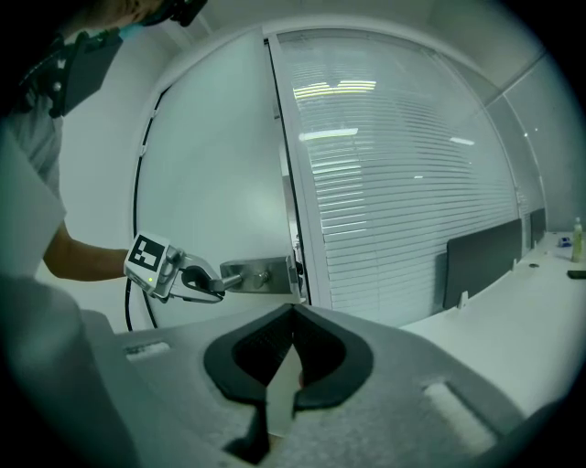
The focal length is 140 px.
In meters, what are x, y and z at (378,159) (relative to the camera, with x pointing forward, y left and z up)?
(0.345, -0.245, 0.218)

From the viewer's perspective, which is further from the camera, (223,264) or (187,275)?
(223,264)

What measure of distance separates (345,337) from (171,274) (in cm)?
29.1

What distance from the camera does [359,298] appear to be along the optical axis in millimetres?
355

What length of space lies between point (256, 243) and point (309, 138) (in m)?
0.357

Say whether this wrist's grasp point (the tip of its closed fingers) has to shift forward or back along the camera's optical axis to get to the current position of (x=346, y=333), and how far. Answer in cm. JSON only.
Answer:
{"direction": "back", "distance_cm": 4.3}

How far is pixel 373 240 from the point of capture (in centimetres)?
35.1

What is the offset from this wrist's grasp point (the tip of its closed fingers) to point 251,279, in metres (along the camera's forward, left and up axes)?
(0.159, 0.084, -0.042)

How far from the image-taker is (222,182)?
1.365 ft

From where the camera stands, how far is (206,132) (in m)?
0.427

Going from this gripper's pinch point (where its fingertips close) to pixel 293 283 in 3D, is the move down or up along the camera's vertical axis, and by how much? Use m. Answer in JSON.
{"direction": "down", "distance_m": 0.041}

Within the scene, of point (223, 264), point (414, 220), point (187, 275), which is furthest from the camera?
point (414, 220)

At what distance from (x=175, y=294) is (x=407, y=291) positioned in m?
0.583

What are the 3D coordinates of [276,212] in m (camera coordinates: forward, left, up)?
(0.396, 0.055, 0.059)

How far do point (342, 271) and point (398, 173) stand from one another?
13.33 inches

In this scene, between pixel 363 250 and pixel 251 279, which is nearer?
pixel 251 279

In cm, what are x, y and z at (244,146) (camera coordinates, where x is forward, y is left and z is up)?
(40.5, 17.2, 29.1)

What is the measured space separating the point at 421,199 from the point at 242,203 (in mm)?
557

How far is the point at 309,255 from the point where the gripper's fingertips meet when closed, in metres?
0.255

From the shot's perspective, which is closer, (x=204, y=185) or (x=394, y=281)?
(x=394, y=281)

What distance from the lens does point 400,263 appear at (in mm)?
340

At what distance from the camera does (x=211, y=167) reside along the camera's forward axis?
423 millimetres

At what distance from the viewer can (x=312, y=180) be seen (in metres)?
0.360

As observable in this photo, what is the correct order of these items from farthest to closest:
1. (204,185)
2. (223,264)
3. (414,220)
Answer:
1. (204,185)
2. (414,220)
3. (223,264)

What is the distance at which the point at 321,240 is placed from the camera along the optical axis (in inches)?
14.06

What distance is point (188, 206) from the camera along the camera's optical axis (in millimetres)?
437

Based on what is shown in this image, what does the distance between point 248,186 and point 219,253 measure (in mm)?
241
